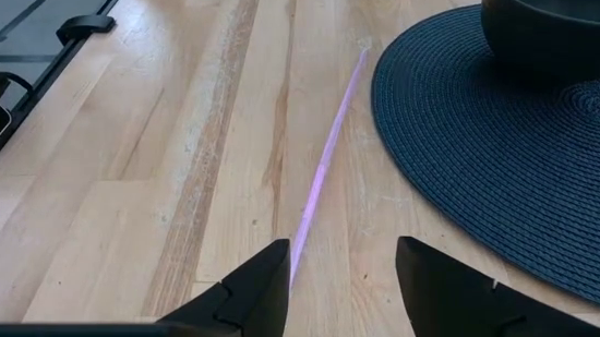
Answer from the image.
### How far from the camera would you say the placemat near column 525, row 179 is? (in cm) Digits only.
25.0

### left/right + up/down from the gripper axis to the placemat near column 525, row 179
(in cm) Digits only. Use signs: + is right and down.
14.5, 2.5

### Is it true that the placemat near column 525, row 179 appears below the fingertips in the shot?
no

